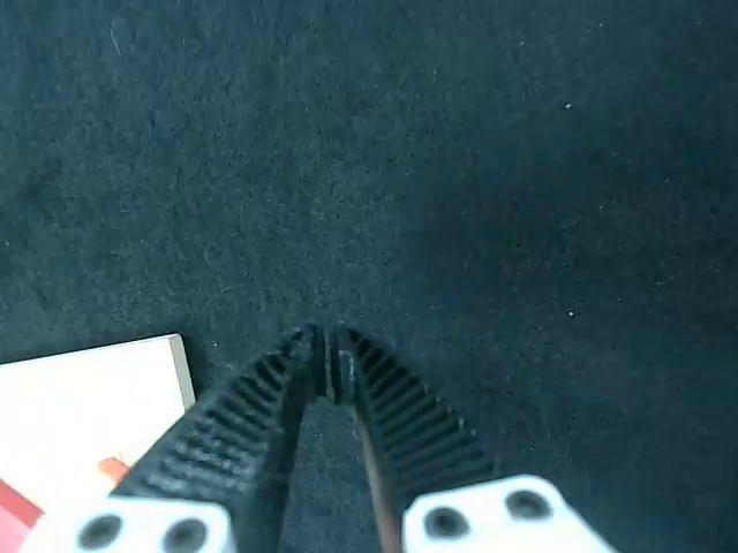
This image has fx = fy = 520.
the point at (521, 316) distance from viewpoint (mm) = 164
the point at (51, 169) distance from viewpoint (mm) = 178
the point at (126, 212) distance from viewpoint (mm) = 176
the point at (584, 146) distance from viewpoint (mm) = 159
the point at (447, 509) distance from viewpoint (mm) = 78
